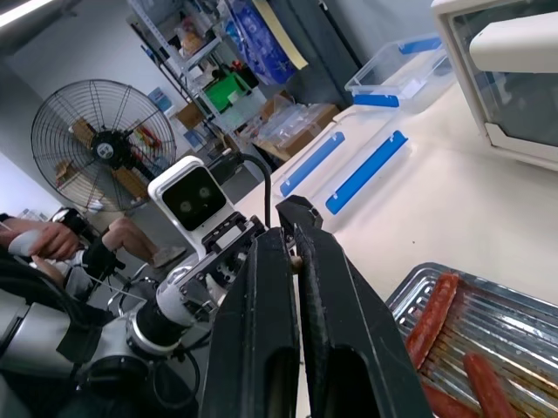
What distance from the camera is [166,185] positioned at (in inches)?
9.99

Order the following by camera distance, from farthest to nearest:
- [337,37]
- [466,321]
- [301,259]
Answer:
[337,37]
[466,321]
[301,259]

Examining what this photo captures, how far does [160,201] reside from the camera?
254 mm

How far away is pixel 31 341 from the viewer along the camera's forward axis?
0.318 m

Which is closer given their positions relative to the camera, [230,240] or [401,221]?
[230,240]

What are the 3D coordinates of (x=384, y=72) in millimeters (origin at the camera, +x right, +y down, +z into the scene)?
(244, -298, 754)

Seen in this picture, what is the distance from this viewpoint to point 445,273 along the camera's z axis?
30.4 cm

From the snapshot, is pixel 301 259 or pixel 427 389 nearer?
pixel 301 259

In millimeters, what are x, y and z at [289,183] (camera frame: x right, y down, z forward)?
(26, -41, 585)

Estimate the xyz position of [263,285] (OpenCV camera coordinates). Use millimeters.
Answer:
(-2, 15, 68)

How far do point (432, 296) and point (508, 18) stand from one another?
230 mm

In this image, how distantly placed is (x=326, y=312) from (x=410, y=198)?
417 millimetres

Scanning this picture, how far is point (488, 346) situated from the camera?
0.816 feet

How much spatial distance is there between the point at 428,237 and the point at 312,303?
34.2 centimetres

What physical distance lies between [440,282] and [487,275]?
40 mm

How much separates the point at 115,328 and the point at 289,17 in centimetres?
110.4

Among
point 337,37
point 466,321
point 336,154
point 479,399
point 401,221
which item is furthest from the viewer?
point 337,37

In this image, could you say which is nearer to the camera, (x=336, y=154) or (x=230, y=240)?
(x=230, y=240)

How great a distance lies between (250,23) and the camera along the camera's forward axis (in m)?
1.303

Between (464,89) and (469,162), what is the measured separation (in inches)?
4.40

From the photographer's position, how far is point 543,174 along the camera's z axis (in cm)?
33.8

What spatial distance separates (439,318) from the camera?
27.8 cm

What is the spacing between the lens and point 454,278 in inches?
11.53
